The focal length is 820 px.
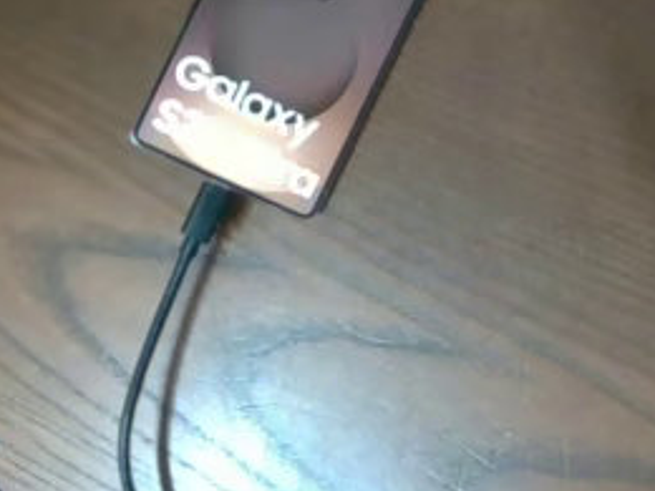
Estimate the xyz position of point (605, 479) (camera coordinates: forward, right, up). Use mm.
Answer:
(304, 101, -85)

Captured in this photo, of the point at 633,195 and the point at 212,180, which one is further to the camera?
the point at 212,180

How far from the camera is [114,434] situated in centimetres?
34.8

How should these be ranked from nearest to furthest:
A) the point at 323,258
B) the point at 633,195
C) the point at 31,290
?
the point at 633,195 → the point at 323,258 → the point at 31,290

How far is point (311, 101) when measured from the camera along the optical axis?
32.3 cm

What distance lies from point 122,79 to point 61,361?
12.3 cm

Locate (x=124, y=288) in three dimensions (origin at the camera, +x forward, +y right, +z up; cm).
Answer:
(34.7, -8.5, -1.8)

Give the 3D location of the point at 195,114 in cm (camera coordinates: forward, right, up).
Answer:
(32.8, -5.3, 5.3)

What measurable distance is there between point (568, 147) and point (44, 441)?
0.815 feet

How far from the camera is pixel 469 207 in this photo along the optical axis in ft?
1.033

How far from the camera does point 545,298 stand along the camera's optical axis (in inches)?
12.14

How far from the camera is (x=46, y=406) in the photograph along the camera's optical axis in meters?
0.355

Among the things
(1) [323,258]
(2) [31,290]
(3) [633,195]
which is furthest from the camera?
(2) [31,290]

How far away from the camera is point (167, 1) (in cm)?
34.4

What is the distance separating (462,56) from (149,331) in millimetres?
170

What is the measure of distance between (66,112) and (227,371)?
0.435 feet

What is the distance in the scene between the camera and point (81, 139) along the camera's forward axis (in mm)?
352

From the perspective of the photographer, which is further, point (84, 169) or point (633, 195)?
point (84, 169)

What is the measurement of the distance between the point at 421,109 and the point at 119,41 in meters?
0.135

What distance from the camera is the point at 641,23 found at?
300mm

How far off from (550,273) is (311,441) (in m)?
0.114

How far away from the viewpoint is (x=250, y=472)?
335 mm

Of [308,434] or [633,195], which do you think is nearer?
[633,195]
